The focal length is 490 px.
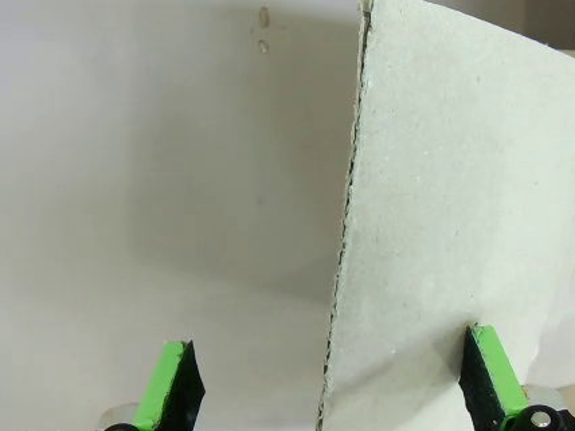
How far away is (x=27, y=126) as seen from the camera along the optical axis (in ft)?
0.708

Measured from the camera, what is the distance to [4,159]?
0.716 feet

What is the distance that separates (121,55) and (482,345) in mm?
196

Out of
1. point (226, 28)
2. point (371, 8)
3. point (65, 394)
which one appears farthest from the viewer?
point (65, 394)

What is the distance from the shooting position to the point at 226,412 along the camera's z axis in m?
0.290

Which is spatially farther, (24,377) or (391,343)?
(24,377)

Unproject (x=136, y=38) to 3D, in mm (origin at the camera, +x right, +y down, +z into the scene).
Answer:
(-72, -84, 214)

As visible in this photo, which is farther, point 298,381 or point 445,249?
point 298,381

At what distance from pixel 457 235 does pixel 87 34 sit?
7.37 inches

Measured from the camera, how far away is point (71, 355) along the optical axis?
0.258 m

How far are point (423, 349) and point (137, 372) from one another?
0.194 m

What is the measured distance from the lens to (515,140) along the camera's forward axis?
0.423ft

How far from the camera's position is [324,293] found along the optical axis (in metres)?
0.276

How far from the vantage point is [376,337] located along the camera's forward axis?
0.127 meters

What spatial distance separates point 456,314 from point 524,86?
0.069 m

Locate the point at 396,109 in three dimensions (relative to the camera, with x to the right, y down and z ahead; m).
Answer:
(0.026, -0.025, 0.112)

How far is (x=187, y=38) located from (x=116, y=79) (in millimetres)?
40

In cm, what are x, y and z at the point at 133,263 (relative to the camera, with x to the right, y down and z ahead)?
(-8.1, 2.6, 24.8)

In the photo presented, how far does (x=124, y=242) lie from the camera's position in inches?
9.60

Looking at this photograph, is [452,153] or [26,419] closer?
[452,153]

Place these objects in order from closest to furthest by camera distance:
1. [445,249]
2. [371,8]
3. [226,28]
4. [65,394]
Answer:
[371,8] < [445,249] < [226,28] < [65,394]

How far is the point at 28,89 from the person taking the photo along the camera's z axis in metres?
0.211
